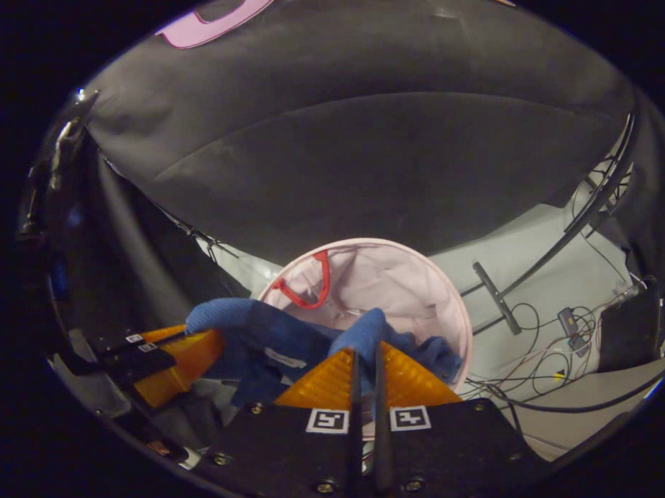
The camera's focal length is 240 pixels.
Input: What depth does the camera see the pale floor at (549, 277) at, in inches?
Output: Estimated at 23.8 in.
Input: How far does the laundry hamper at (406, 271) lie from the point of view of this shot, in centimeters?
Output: The depth is 41.3 cm.
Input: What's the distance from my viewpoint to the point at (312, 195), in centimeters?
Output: 54.1 cm or so.
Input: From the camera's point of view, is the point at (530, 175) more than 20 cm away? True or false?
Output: true
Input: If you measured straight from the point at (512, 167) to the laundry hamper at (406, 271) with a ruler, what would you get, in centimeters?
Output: My estimate is 40.0 cm.
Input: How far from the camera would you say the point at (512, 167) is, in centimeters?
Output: 39.9 cm, roughly.
